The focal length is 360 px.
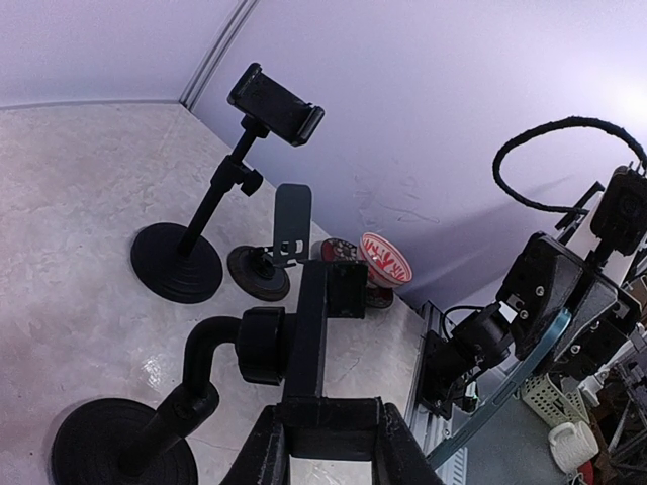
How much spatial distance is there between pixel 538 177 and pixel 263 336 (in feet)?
2.222

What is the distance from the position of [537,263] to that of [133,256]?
14.72 inches

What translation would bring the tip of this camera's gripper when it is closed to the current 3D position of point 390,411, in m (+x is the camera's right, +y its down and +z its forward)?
(0.015, -0.009, -0.014)

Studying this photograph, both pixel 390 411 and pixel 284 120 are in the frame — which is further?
pixel 284 120

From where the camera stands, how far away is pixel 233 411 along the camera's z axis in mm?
298

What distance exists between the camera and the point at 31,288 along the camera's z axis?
24.3cm

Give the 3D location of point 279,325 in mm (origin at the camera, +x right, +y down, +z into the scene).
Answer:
(-14, 26, 109)

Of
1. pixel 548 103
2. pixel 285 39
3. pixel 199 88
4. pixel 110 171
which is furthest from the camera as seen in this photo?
pixel 199 88

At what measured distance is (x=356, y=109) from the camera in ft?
2.250

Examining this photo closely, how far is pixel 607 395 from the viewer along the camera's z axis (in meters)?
2.805

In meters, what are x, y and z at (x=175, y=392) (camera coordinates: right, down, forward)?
(-0.064, 0.064, 0.136)

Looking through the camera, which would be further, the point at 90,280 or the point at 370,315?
the point at 370,315

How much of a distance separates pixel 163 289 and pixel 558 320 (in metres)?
0.343

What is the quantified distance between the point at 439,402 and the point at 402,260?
27.0cm

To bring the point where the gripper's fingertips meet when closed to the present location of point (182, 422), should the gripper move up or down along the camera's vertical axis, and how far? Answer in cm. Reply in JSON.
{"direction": "down", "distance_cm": 2.8}

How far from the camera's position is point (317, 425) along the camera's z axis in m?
0.076

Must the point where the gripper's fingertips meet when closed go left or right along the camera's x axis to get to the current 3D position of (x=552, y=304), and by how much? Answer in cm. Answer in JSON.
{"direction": "right", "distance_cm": 12.6}

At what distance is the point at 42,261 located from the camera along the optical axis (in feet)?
0.881

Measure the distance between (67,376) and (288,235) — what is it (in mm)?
289

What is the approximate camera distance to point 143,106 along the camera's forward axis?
60.3 cm

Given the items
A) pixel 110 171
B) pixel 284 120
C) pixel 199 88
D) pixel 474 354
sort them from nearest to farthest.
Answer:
pixel 284 120, pixel 110 171, pixel 474 354, pixel 199 88

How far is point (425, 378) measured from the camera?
0.512m

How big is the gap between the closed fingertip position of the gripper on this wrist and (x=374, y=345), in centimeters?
43.8

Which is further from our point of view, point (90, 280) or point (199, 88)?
point (199, 88)

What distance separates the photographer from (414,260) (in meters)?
0.738

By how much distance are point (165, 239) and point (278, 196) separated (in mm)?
141

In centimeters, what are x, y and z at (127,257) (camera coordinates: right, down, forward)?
(-21.4, 1.6, 34.9)
